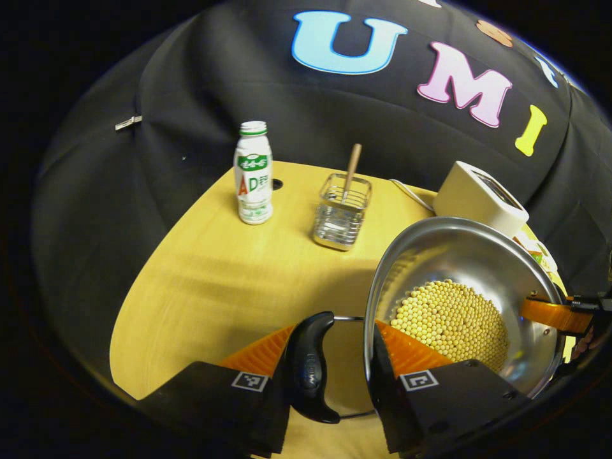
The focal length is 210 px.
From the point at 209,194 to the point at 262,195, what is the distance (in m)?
0.18

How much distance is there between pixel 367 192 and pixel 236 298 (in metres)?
0.28

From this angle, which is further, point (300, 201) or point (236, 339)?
point (300, 201)

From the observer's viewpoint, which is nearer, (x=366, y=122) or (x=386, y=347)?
(x=386, y=347)

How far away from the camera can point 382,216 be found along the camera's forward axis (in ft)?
1.42

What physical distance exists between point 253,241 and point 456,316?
1.034ft

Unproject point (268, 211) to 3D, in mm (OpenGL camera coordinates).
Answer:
(-68, 37, -364)

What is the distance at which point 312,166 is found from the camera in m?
0.58

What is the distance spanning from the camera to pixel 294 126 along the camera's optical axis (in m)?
0.55

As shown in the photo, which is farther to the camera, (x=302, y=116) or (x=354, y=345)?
(x=302, y=116)

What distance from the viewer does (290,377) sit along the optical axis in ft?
0.24

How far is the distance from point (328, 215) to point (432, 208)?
0.36 meters

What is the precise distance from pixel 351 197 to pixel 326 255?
0.12 m

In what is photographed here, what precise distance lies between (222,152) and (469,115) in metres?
0.83

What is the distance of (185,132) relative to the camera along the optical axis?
20.48 inches

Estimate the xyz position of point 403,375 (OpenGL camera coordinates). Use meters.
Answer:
(0.036, -0.068, -0.056)

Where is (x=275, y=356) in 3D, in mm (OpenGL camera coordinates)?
(-20, -75, -89)

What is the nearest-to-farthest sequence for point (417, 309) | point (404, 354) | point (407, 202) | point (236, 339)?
1. point (404, 354)
2. point (417, 309)
3. point (236, 339)
4. point (407, 202)

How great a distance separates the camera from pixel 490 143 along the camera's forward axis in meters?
0.46

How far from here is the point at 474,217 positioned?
0.30 metres

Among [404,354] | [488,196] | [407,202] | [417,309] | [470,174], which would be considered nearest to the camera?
[404,354]

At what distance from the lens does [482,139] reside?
1.500 ft

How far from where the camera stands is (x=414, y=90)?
416mm
